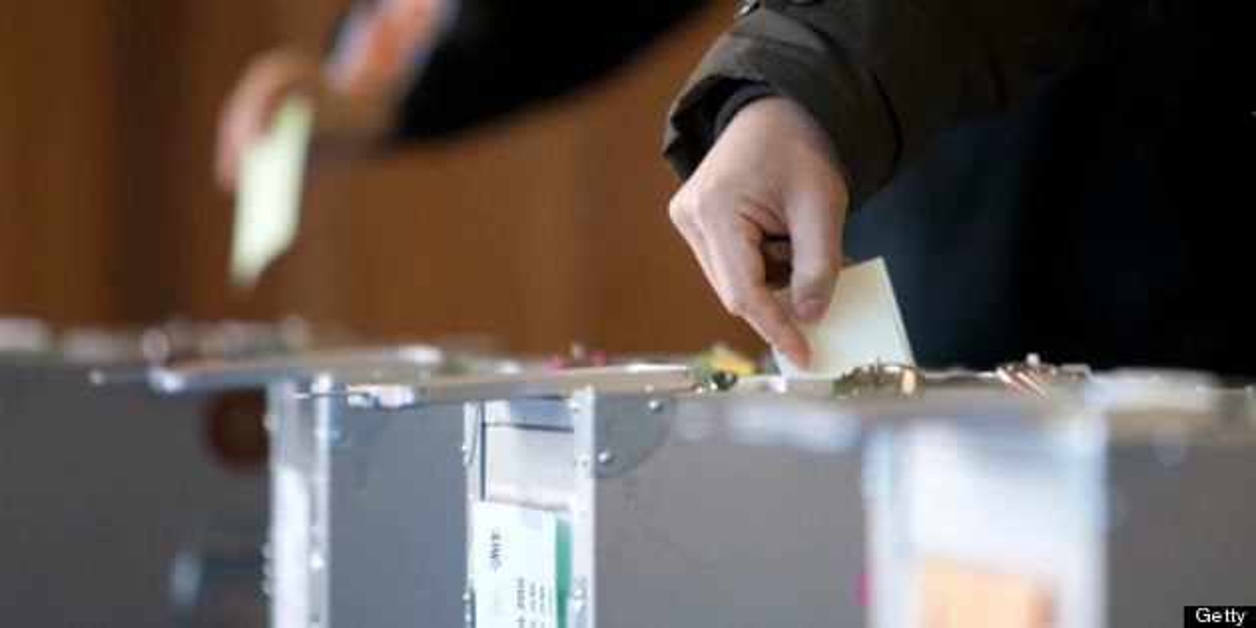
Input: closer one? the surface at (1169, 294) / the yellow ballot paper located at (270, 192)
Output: Should be the surface at (1169, 294).
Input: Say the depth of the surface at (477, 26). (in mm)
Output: Maybe 1904 millimetres.
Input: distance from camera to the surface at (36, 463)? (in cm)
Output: 167.8 centimetres from the camera.
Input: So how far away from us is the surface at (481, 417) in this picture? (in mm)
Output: 1073 millimetres from the camera.
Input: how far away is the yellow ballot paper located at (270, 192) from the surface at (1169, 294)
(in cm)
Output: Roughly 53.6 centimetres in a straight line.
